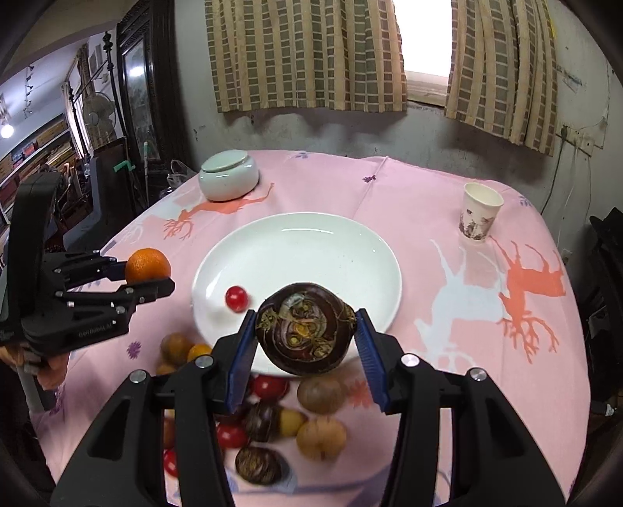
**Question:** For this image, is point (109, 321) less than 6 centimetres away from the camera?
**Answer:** no

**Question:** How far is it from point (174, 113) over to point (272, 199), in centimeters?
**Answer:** Estimated: 122.5 centimetres.

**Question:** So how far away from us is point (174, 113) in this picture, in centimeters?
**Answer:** Depth: 109.5 centimetres.

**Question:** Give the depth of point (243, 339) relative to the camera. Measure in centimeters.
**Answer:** I'd estimate 8.8 centimetres.

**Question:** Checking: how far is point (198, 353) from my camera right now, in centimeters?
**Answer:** Estimated at 20.8 centimetres.

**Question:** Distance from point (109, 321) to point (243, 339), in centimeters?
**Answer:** That's roughly 9.9 centimetres.

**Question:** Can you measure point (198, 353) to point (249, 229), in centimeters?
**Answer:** It comes to 20.6 centimetres.

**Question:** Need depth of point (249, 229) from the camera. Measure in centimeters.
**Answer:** About 36.0 centimetres from the camera.

